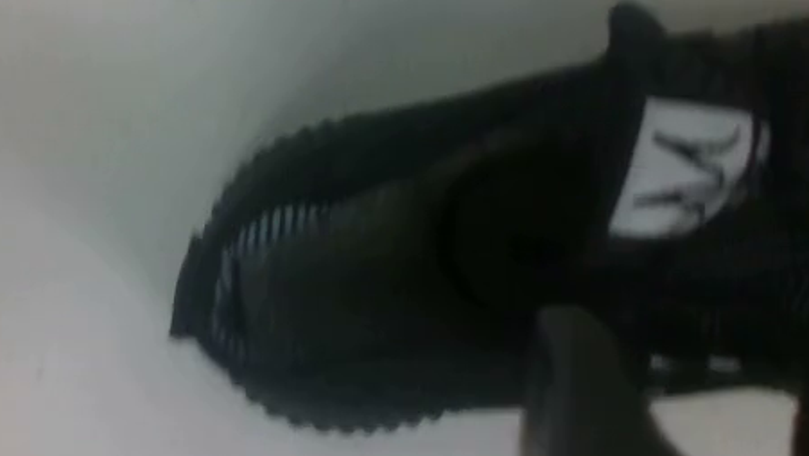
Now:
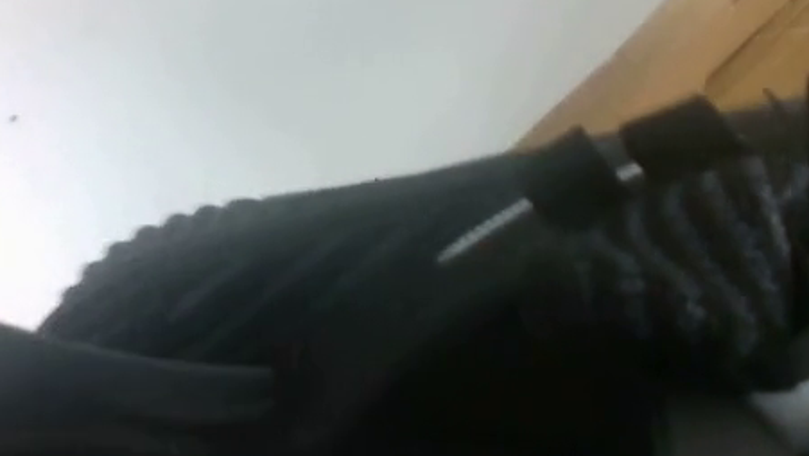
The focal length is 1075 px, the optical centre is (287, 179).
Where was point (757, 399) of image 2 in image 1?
on the gripper
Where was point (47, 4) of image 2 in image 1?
out of view
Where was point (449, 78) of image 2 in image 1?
out of view
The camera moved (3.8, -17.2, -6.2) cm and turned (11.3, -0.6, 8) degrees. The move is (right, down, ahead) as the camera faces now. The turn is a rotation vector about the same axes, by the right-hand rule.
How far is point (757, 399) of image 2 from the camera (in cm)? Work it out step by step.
Same point in image 1: it moves with the camera, so can't triangulate
Depth by eye ≈ 9.4 cm
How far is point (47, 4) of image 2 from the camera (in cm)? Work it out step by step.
Same point in image 1: out of view, so can't triangulate
Depth by eye ≈ 52.1 cm
